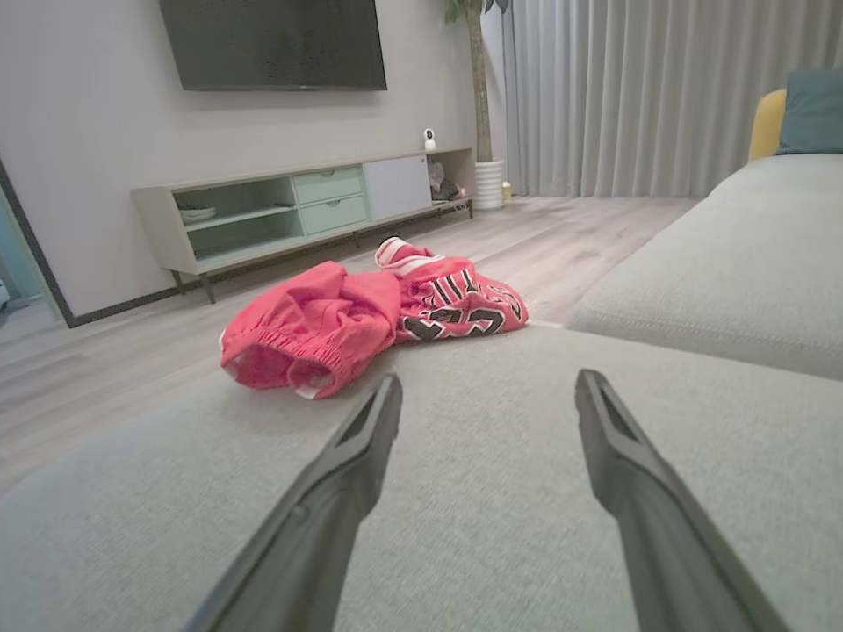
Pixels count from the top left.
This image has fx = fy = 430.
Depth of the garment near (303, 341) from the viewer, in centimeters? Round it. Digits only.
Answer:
35
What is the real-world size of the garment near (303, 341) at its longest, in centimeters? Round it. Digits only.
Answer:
18
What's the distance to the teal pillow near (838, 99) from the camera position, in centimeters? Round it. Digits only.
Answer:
196
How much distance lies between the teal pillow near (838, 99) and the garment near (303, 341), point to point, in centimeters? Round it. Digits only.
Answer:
270
